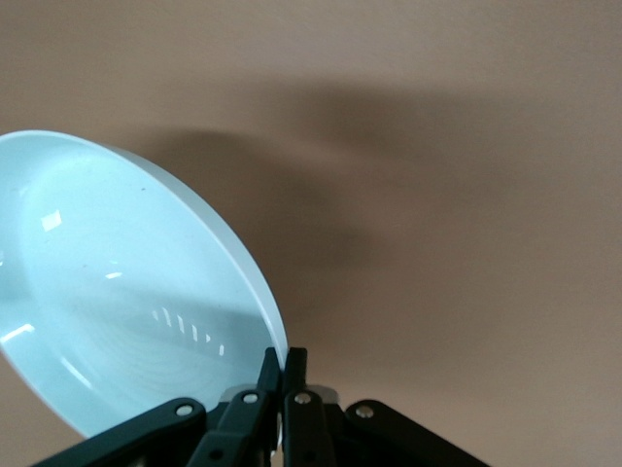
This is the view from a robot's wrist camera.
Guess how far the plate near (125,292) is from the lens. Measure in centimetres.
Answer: Roughly 19.0 centimetres
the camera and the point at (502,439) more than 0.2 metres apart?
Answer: Yes
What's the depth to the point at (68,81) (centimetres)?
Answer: Roughly 25.2 centimetres
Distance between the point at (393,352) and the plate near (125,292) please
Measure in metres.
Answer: Roughly 0.230 metres
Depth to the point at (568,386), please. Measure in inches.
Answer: Roughly 13.1 inches
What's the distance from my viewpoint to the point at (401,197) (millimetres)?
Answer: Roughly 269 millimetres
